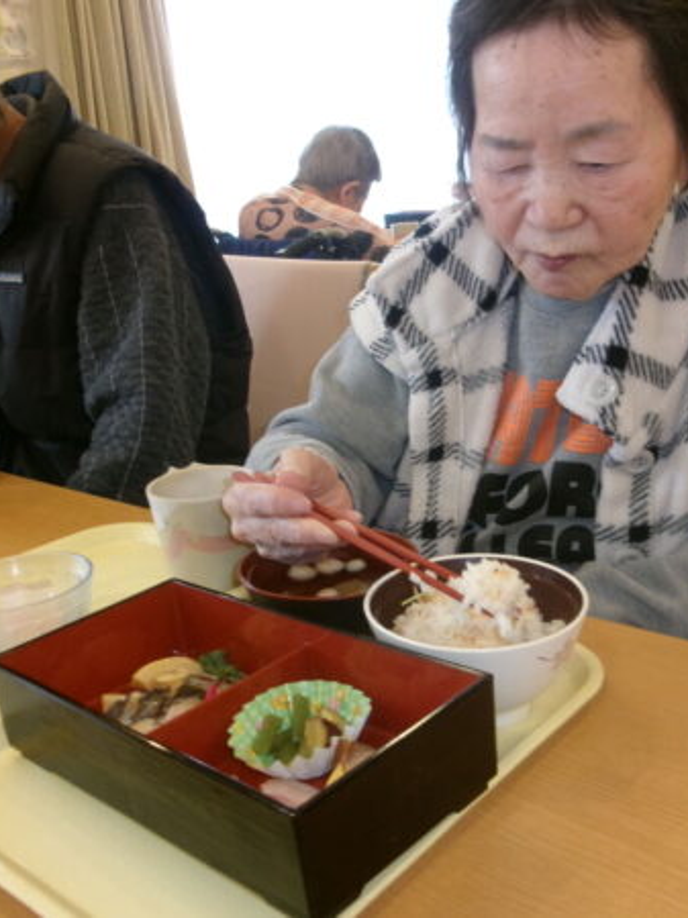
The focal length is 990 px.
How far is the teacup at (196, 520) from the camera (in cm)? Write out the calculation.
Opposite edges: (199, 463), (199, 586)
Actual size ≈ 9.5 cm
Size in the image = 586 - 463 = 123 px
Distance from the camera = focal length * actual size / size in the image = 990 * 9.5 / 123 = 76.5 cm
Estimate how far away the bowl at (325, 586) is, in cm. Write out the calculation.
Opposite edges: (242, 559), (364, 597)
Actual size ≈ 8.2 cm
Size in the image = sqrt((364 - 242)^2 + (597 - 559)^2) = 128 px
Distance from the camera = focal length * actual size / size in the image = 990 * 8.2 / 128 = 63.4 cm
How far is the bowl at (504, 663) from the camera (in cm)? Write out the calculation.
Opposite edges: (383, 575), (547, 699)
Actual size ≈ 11.6 cm
Size in the image = sqrt((547 - 383)^2 + (699 - 575)^2) = 206 px
Distance from the camera = focal length * actual size / size in the image = 990 * 11.6 / 206 = 55.7 cm
